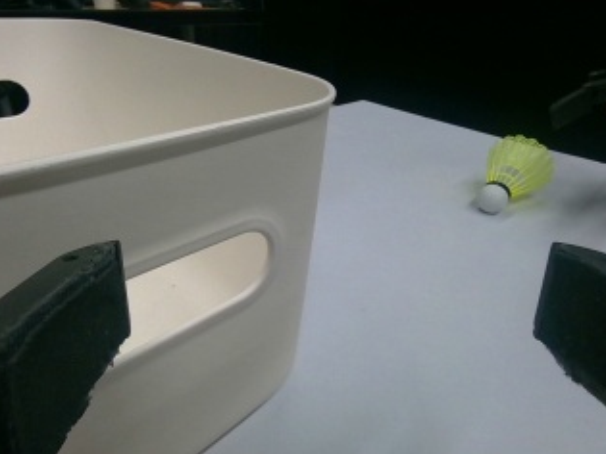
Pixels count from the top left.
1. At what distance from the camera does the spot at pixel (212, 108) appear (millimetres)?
214 millimetres from the camera.
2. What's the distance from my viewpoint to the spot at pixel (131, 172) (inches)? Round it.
The spot at pixel (131, 172) sits about 4 inches away.
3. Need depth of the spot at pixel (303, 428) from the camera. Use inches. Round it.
Estimated at 8 inches.
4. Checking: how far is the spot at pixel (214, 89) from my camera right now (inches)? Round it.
8 inches, roughly.
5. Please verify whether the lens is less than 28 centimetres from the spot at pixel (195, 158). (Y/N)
Y
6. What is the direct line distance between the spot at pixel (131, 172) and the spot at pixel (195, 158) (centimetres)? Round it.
Somewhere around 2 centimetres.
